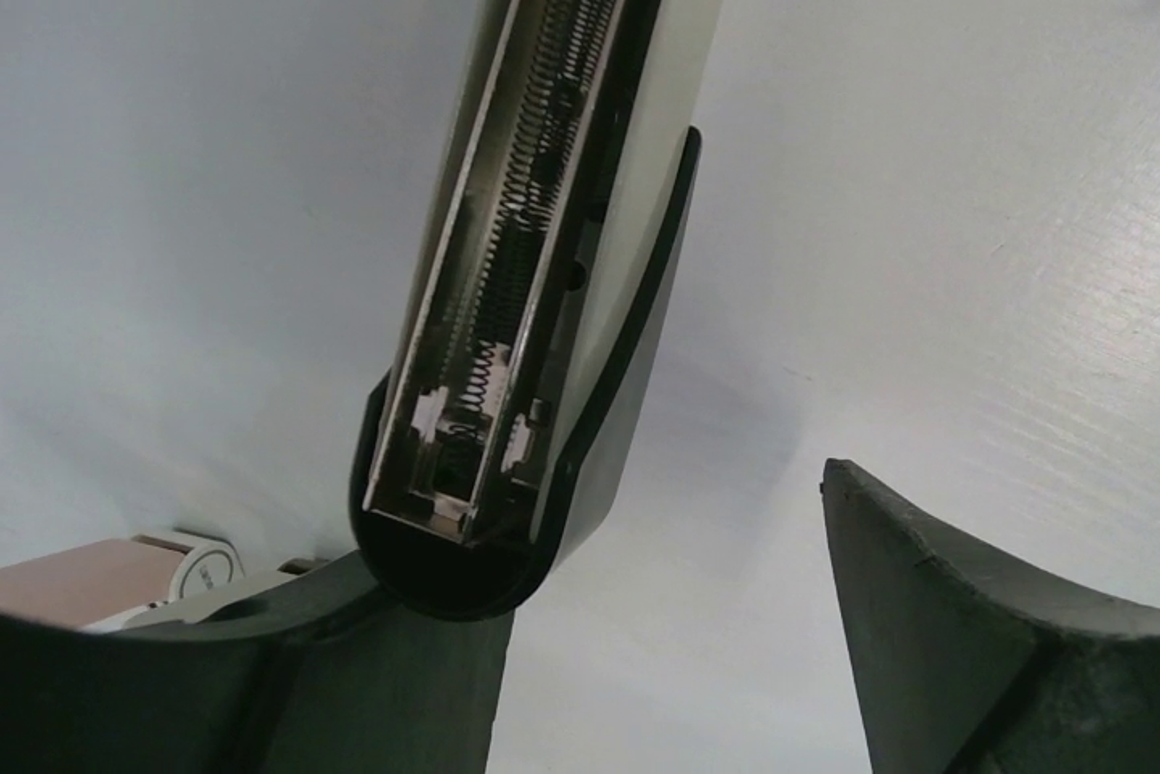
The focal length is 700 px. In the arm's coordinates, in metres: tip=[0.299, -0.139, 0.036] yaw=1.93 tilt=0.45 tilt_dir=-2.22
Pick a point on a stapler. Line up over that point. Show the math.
Stapler: at (506, 402)
Spot straight below the gripper: (702, 413)
Gap right in the picture ≈ -0.004 m
Gap up in the picture ≈ 0.049 m
Picture right, in the arm's axes = (cos(yaw), sin(yaw)) = (cos(1.93), sin(1.93)) = (-0.352, 0.936)
Picture up, in the arm's axes = (-sin(yaw), cos(yaw)) = (-0.936, -0.352)
Move = gap right * picture right + gap up * picture up = -0.004 * (-0.352, 0.936) + 0.049 * (-0.936, -0.352) = (-0.044, -0.021) m
Goal = tip + move = (0.299, -0.139) + (-0.044, -0.021) = (0.255, -0.160) m
Distance to move = sqrt((-0.044)^2 + (-0.021)^2) = 0.049 m
Lined up before the move (within 0.02 m)? 0.049 >= 0.02, so no
